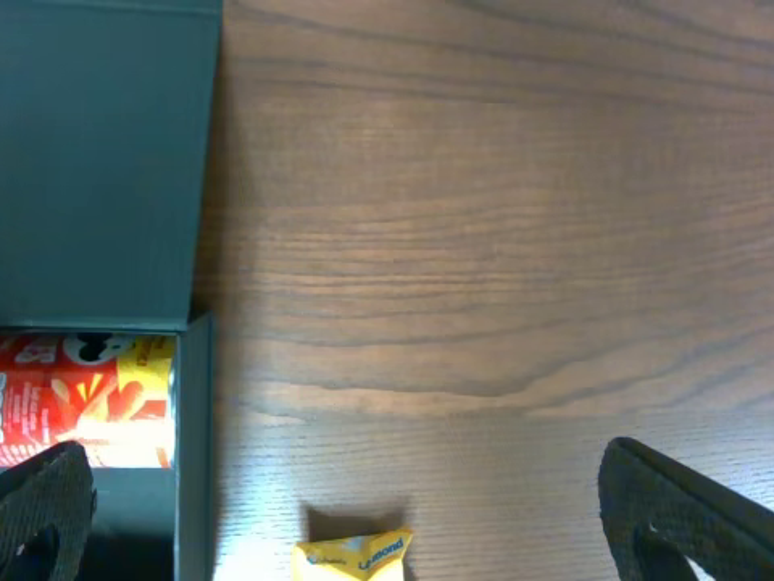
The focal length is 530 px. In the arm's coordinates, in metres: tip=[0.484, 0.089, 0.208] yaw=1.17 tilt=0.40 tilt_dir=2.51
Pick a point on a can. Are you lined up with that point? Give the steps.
Can: pixel (45, 388)
Spot straight below the gripper: (303, 332)
Offset right in the image ≈ -0.117 m
Offset up in the image ≈ -0.016 m
Image right, in the arm's axes = (cos(yaw), sin(yaw)) = (cos(1.17), sin(1.17)) = (0.390, 0.921)
Image up, in the arm's axes = (-sin(yaw), cos(yaw)) = (-0.921, 0.390)
Move = offset right · image right + offset up · image up = -0.117 · (0.390, 0.921) + (-0.016) · (-0.921, 0.390) = (-0.031, -0.114) m
Target = tip + move = (0.484, 0.089) + (-0.031, -0.114) = (0.453, -0.025) m
Length of the move = √((-0.031)² + (-0.114)²) = 0.118 m
Lined up (within 0.02 m)? 0.118 ≥ 0.02, so no
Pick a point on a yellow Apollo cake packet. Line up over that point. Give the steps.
Yellow Apollo cake packet: pixel (358, 557)
Spot straight below the gripper: (303, 332)
Offset right in the image ≈ 0.032 m
Offset up in the image ≈ -0.130 m
Image right, in the arm's axes = (cos(yaw), sin(yaw)) = (cos(1.17), sin(1.17)) = (0.390, 0.921)
Image up, in the arm's axes = (-sin(yaw), cos(yaw)) = (-0.921, 0.390)
Move = offset right · image right + offset up · image up = 0.032 · (0.390, 0.921) + (-0.130) · (-0.921, 0.390) = (0.132, -0.021) m
Target = tip + move = (0.484, 0.089) + (0.132, -0.021) = (0.616, 0.068) m
Length of the move = √(0.132² + (-0.021)²) = 0.134 m
Lined up to begin with (within 0.02 m)? 0.134 ≥ 0.02, so no
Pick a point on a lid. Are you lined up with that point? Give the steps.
Lid: pixel (16, 107)
Spot straight below the gripper: (303, 332)
Offset right in the image ≈ -0.143 m
Offset up in the image ≈ 0.117 m
Image right, in the arm's axes = (cos(yaw), sin(yaw)) = (cos(1.17), sin(1.17)) = (0.390, 0.921)
Image up, in the arm's axes = (-sin(yaw), cos(yaw)) = (-0.921, 0.390)
Move = offset right · image right + offset up · image up = -0.143 · (0.390, 0.921) + 0.117 · (-0.921, 0.390) = (-0.164, -0.086) m
Target = tip + move = (0.484, 0.089) + (-0.164, -0.086) = (0.320, 0.003) m
Length of the move = √((-0.164)² + (-0.086)²) = 0.185 m
Lined up (within 0.02 m)? 0.185 ≥ 0.02, so no
